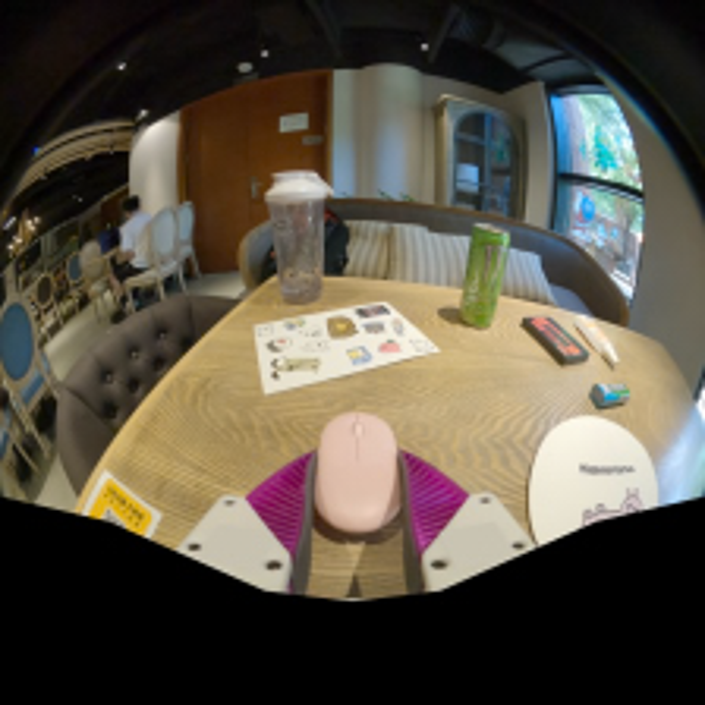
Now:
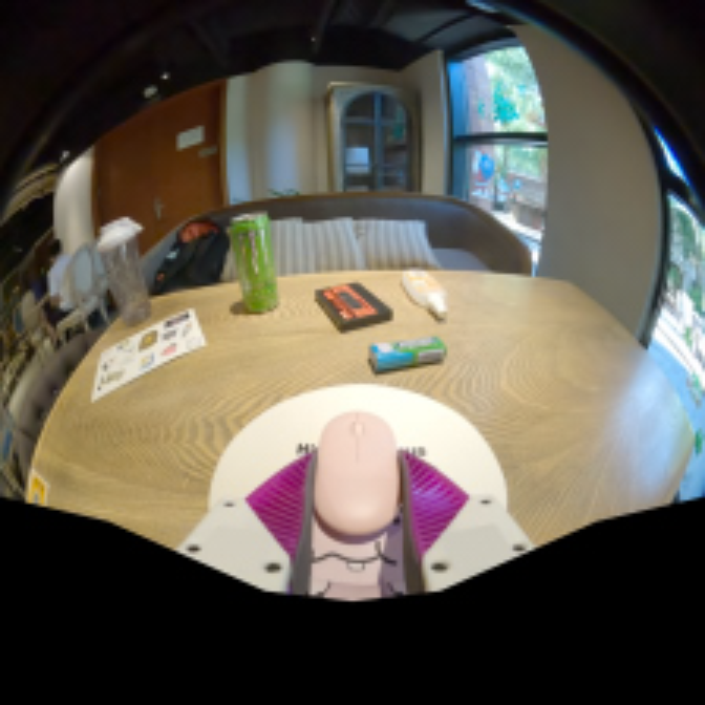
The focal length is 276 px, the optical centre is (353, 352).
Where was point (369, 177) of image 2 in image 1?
[477, 197]
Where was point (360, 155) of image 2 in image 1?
[470, 173]
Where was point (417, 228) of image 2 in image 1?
[535, 261]
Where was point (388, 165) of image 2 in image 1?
[493, 187]
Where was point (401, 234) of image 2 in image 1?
[523, 264]
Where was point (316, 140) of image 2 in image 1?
[425, 149]
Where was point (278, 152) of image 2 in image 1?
[387, 154]
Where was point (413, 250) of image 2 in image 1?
[535, 283]
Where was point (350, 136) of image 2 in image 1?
[462, 153]
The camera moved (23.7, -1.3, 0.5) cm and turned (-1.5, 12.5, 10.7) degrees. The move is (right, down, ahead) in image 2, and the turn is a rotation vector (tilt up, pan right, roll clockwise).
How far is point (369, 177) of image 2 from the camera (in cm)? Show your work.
Same point in image 1: (477, 197)
Lens distortion: too large to triangulate
Estimated depth ≈ 217.7 cm
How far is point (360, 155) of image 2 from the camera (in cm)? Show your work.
Same point in image 1: (470, 173)
Lens distortion: too large to triangulate
Estimated depth ≈ 203.8 cm
